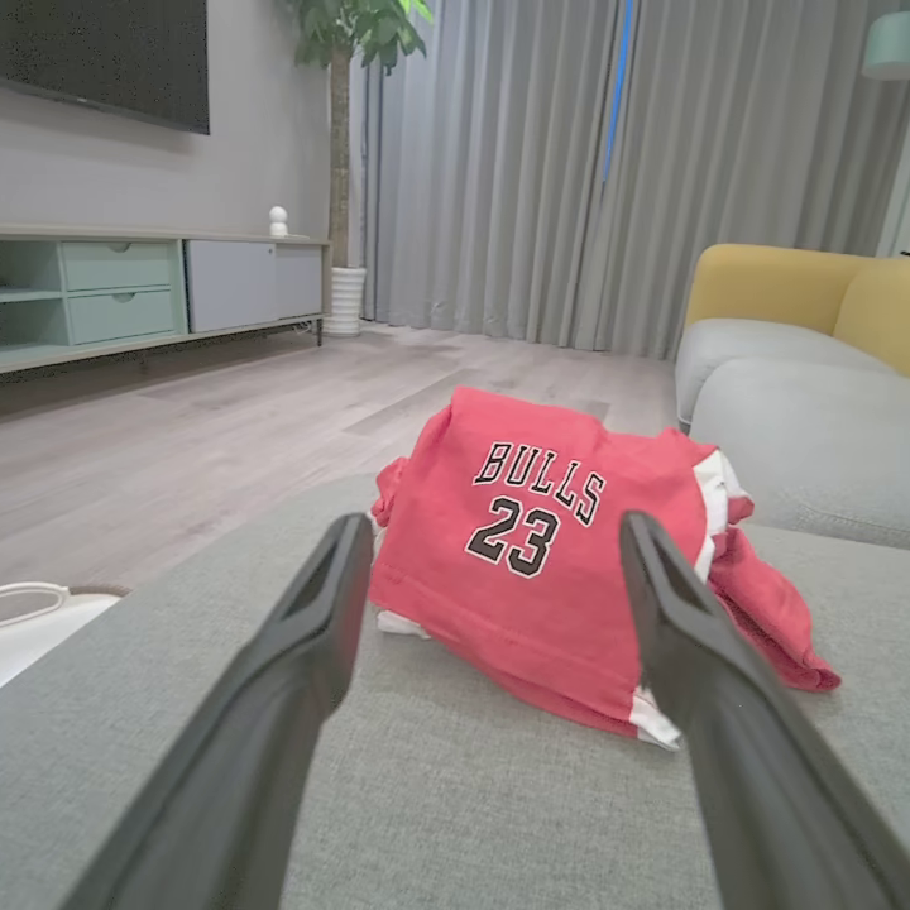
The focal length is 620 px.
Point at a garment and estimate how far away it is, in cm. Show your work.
Position in the image: (511, 494)
Edge pixels: (572, 720), (645, 437)
Span in pixels = sqrt((645 - 572)^2 + (720 - 437)^2) = 292 px
Actual span: about 14.1 cm
Distance from the camera = focal length * actual span / span in pixels = 620 * 14.1 / 292 = 29.9 cm
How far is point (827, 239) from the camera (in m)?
3.212
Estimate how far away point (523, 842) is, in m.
0.215
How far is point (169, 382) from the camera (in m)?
2.148
